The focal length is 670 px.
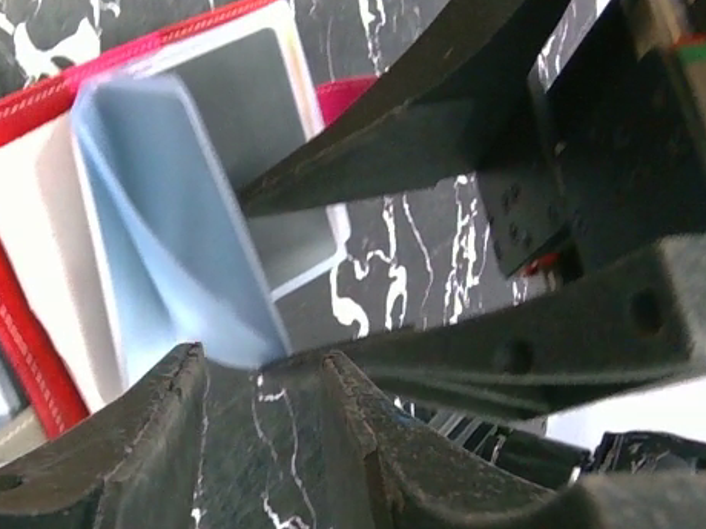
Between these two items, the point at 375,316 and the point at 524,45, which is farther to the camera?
the point at 375,316

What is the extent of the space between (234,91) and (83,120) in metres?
0.060

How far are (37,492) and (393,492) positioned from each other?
3.8 cm

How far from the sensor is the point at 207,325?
0.186m

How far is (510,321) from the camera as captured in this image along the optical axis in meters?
0.151

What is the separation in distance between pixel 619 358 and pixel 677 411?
0.659 metres

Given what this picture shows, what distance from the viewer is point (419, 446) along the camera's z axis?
0.090 metres

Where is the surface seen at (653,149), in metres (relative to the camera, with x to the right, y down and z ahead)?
(0.059, -0.023, 0.140)

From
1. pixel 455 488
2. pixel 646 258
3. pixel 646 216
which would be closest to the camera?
pixel 455 488

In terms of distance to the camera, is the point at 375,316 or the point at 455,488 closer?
the point at 455,488

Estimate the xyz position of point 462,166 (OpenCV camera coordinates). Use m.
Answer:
(0.034, -0.031, 0.216)

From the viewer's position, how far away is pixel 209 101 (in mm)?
203

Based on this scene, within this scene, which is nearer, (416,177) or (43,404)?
(43,404)

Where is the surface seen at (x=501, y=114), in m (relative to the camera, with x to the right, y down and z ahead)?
(0.040, -0.041, 0.190)

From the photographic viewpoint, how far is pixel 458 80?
0.168m

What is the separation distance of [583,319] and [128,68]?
0.138m

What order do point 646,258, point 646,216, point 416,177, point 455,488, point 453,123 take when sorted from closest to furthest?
point 455,488 < point 646,258 < point 646,216 < point 453,123 < point 416,177

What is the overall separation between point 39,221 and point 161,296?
41mm

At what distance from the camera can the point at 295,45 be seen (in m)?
0.226

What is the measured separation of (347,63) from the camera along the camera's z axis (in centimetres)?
29.8

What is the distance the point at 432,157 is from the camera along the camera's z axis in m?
0.204

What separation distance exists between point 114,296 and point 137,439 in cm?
9.0

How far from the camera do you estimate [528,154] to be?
188 millimetres
